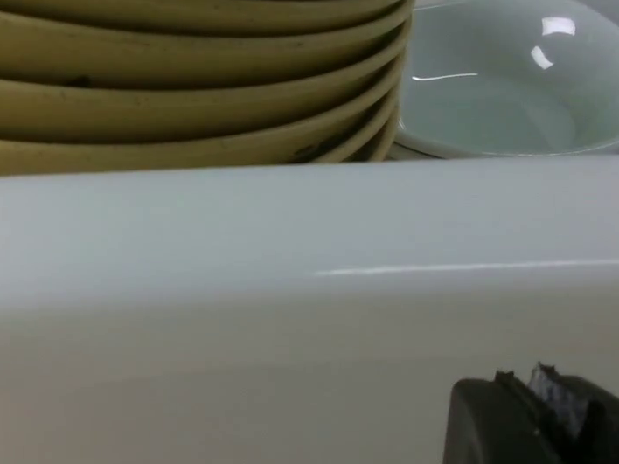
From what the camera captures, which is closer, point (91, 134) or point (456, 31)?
point (91, 134)

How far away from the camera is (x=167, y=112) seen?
16.9 cm

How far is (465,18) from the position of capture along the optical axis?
14.72 inches

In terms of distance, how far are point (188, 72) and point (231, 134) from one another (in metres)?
0.019

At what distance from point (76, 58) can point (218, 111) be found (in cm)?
3.3

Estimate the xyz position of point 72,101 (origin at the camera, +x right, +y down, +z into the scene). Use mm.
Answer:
(-49, -27, 160)

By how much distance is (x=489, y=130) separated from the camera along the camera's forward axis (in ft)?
1.122

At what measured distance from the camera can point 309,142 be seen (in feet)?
0.655

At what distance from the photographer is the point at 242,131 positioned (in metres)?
0.183

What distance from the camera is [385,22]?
0.202 m

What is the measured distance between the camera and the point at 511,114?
13.94 inches

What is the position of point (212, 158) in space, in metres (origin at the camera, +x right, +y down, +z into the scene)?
(-0.022, -0.017, 0.179)

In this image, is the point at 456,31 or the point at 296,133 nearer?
the point at 296,133

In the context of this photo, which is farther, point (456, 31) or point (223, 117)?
point (456, 31)

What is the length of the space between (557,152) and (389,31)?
0.147 metres

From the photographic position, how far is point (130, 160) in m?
0.169

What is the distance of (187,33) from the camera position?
16.7 centimetres

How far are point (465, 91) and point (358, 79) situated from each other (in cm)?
17.2

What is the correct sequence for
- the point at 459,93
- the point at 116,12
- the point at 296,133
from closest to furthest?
1. the point at 116,12
2. the point at 296,133
3. the point at 459,93

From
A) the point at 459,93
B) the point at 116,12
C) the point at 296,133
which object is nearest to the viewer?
the point at 116,12

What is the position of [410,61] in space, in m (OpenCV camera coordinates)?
(0.045, -0.077, 0.367)

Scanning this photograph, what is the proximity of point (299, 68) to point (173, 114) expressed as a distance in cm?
3.4
